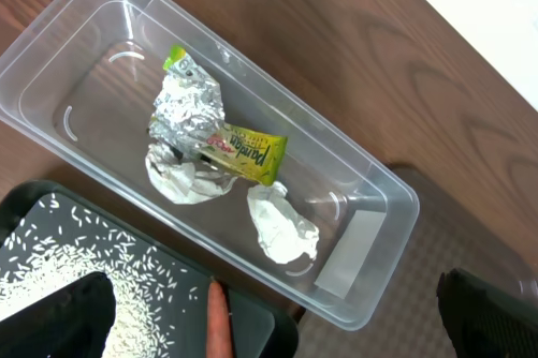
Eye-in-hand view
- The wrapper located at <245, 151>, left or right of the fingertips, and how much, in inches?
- 1.0in to the left.
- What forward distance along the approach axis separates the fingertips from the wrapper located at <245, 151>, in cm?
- 22.3cm.
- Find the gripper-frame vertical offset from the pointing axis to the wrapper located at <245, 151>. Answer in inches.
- 2.3in down.
